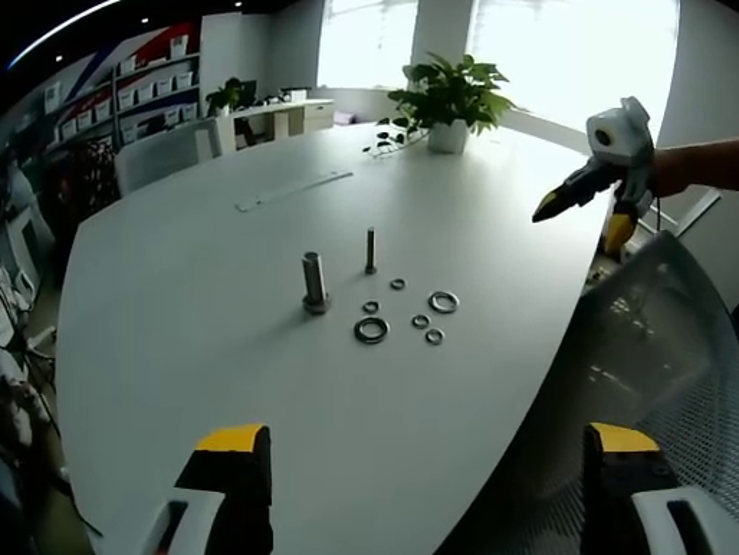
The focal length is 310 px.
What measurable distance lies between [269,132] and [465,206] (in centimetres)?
268.7

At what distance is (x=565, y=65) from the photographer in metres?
1.694

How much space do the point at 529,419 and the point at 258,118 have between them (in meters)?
3.209

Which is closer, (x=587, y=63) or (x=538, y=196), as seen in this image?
(x=538, y=196)

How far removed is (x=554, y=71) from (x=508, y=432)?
111.56 inches

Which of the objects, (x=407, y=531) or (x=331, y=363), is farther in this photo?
(x=331, y=363)

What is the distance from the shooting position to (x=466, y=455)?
20.3 cm

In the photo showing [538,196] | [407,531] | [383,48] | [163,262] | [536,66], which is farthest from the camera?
[383,48]

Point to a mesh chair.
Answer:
(660, 380)

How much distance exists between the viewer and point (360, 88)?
3.175 metres

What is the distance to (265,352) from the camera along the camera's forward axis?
0.290 meters

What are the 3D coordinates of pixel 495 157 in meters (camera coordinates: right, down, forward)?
(0.447, -0.453, 0.995)

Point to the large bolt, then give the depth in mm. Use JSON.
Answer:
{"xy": [312, 282], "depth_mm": 319}

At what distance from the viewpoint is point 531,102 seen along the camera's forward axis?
6.771ft

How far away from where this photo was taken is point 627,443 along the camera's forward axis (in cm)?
6.3

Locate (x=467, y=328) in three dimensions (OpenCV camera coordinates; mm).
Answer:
(107, 55, 316)

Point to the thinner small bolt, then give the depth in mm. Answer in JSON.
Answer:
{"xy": [370, 249], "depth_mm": 380}

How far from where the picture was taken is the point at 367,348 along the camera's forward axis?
11.64 inches

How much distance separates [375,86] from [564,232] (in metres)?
3.326

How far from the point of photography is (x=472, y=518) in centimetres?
16.0
